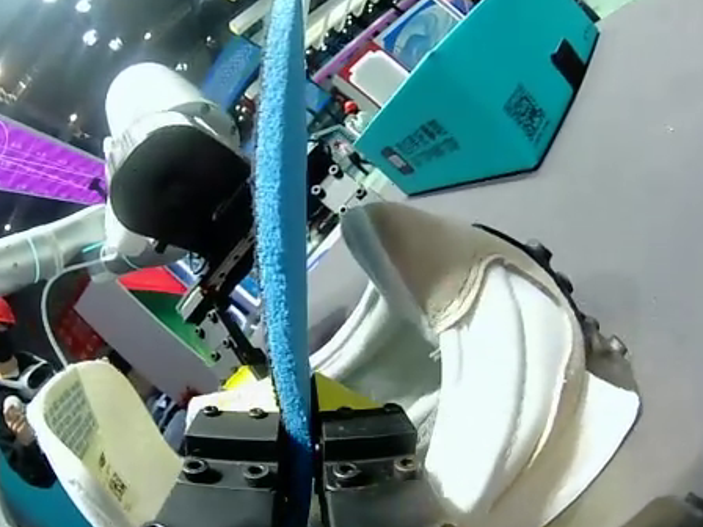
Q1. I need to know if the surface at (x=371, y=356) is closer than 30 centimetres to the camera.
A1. Yes.

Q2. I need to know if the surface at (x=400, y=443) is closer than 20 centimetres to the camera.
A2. Yes.

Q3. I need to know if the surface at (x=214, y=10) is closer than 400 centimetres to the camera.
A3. No.

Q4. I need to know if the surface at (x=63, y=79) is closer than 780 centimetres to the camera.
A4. Yes.

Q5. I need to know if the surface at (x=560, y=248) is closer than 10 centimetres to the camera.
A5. No.

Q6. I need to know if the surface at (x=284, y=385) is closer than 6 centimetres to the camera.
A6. No.

